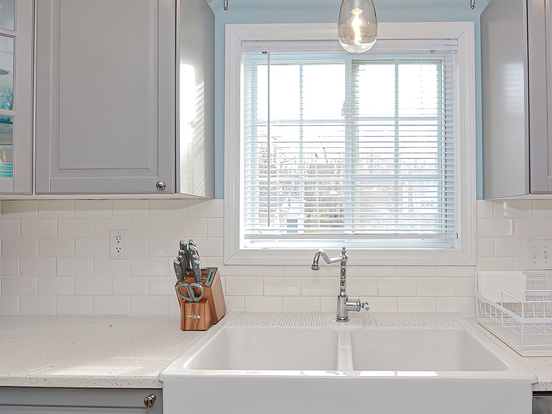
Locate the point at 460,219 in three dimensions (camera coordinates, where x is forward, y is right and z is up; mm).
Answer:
(1772, 780, -54)

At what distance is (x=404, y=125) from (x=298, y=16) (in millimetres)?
645

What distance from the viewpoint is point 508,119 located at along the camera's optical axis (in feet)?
4.91

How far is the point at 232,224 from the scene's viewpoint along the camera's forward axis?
188 centimetres

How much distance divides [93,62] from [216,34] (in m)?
0.56

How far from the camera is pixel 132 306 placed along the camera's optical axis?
1.92 metres

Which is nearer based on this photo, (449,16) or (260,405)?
(260,405)

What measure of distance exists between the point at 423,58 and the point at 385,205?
0.66 meters

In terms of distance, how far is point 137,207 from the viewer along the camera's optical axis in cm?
193

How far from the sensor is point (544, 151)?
1.36m

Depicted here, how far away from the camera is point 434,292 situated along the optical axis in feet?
5.76

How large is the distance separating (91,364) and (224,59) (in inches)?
50.0

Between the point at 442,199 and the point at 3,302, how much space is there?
1.92 metres

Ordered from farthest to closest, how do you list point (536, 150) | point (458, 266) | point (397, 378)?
point (458, 266), point (536, 150), point (397, 378)

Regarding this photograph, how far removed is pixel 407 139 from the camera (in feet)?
6.06

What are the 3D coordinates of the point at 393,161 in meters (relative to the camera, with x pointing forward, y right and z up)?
(1.85, 0.51, 0.20)

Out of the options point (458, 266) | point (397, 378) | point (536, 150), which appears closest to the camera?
point (397, 378)

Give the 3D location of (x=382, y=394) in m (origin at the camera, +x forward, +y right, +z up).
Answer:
(1.09, 0.27, -0.48)

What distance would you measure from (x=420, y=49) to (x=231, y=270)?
1.23m

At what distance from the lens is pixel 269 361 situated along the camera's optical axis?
1.64 m

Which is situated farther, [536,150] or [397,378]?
[536,150]

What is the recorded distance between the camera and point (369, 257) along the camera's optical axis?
1.79m
